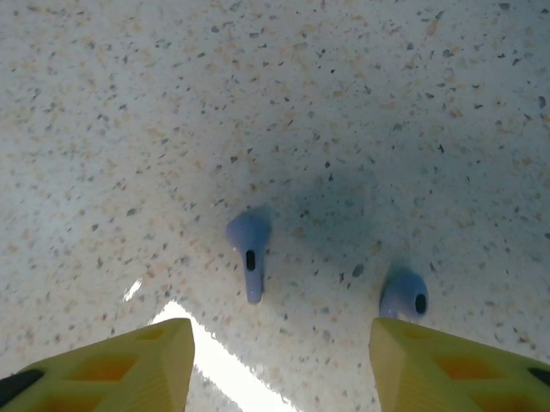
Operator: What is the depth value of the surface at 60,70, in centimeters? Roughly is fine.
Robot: Maybe 14cm.
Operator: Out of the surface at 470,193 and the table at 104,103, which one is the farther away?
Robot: The table at 104,103 is further away.
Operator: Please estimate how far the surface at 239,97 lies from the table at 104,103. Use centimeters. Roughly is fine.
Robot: It's about 6cm.
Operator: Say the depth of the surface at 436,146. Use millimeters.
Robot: That's 121mm.
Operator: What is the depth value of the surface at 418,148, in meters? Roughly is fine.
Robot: Maybe 0.12m.
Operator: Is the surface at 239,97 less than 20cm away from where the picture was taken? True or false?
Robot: True
